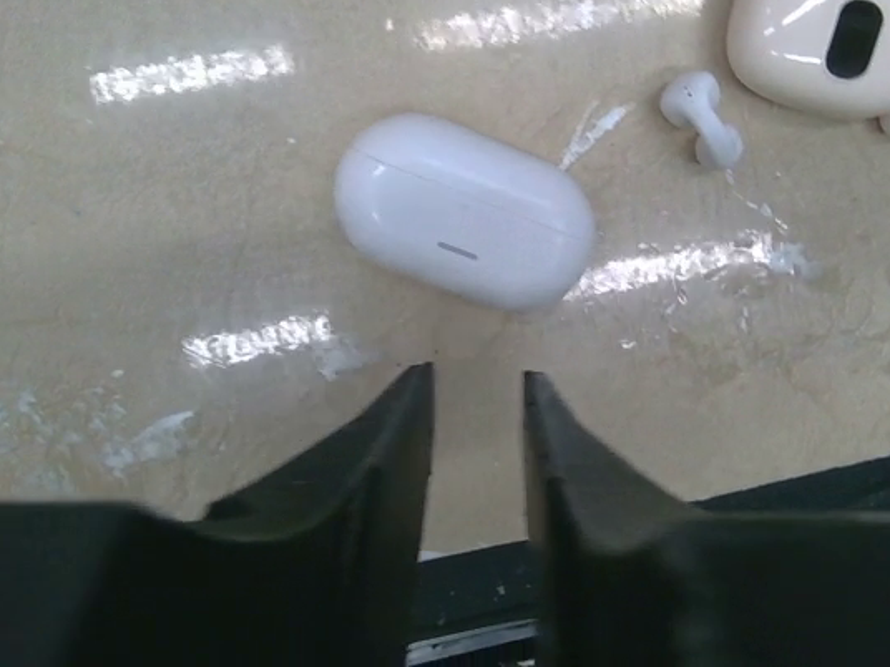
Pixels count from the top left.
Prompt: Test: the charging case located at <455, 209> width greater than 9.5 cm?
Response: No

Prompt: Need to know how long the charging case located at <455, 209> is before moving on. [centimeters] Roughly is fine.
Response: 6 cm

